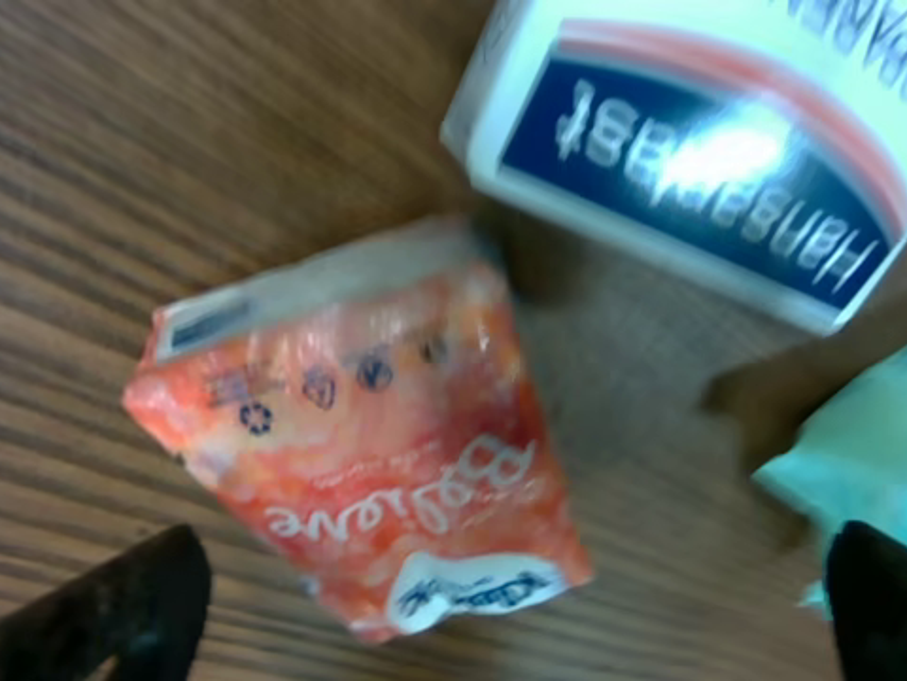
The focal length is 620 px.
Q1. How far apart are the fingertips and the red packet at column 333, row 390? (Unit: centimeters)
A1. Roughly 3.8 centimeters.

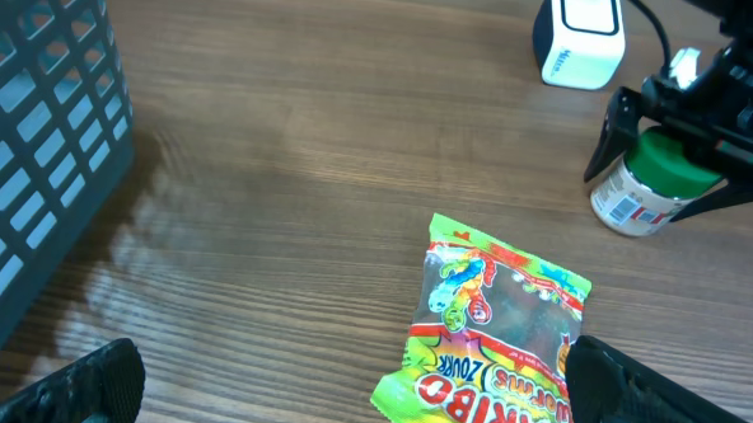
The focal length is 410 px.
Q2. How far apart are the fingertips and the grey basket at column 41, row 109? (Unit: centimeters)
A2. Roughly 26.3 centimeters.

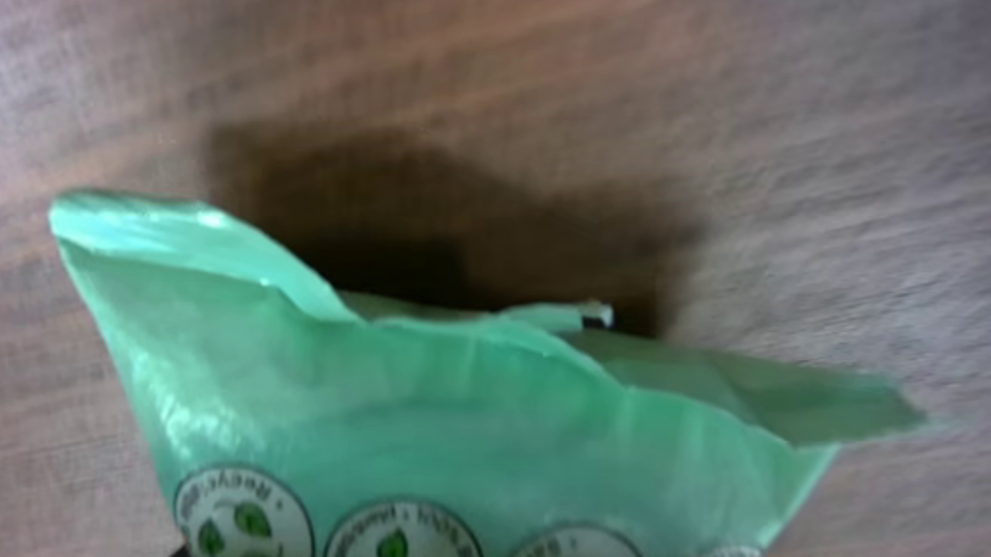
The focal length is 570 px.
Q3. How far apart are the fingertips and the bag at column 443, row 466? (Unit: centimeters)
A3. Roughly 3.9 centimeters.

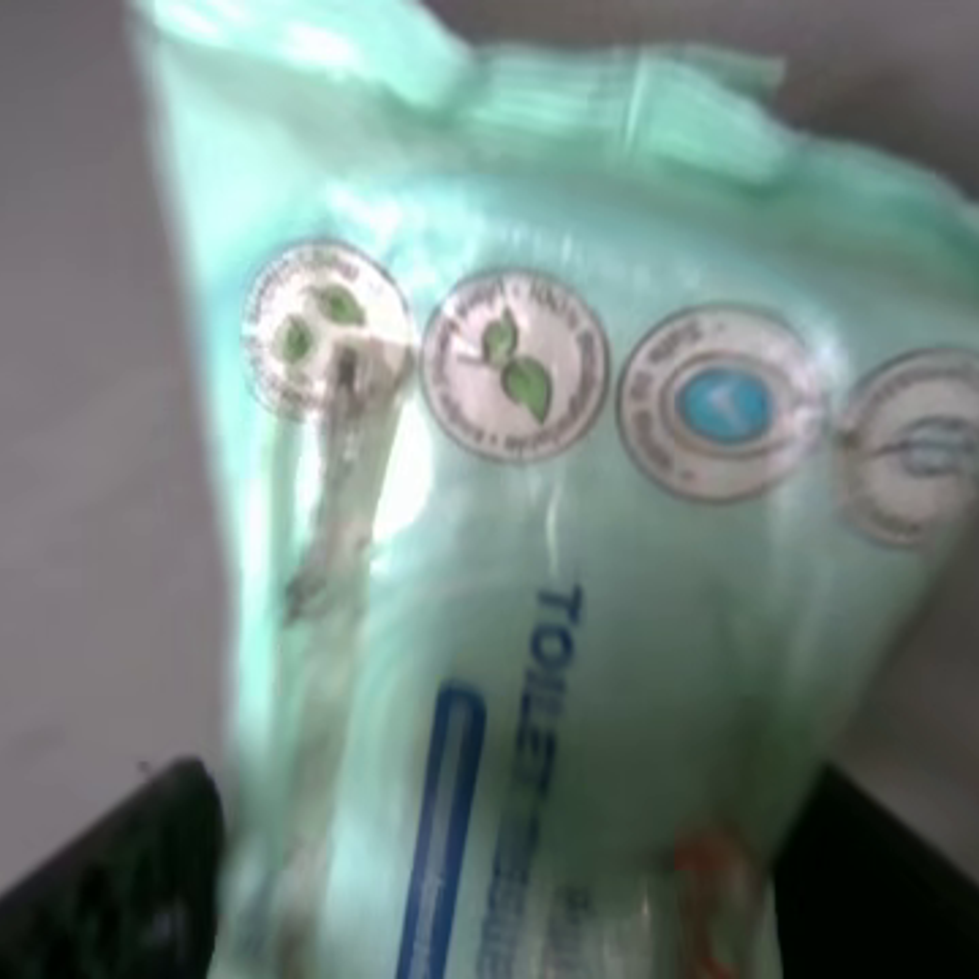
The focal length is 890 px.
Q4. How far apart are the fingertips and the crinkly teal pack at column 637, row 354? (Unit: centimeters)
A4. Roughly 5.0 centimeters.

